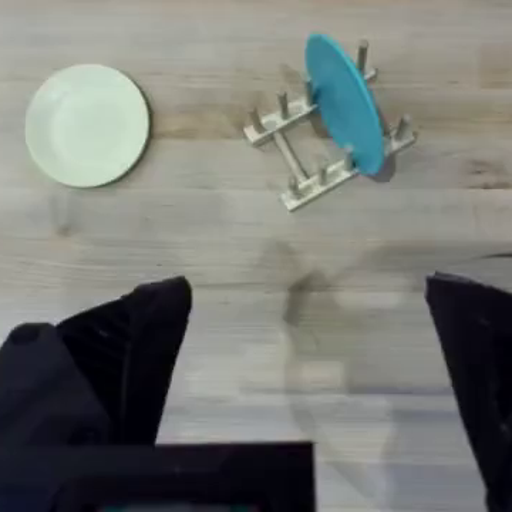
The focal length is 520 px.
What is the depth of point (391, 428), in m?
0.445
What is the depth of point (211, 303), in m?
0.462
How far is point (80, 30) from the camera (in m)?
0.489
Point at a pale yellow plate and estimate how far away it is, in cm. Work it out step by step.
Location: (88, 114)
Opposite edges: (87, 64), (87, 187)
Size in the image = 187 − 64 = 123 px
Actual size ≈ 11.4 cm
Distance from the camera = focal length × actual size / size in the image = 520 × 11.4 / 123 = 48.2 cm
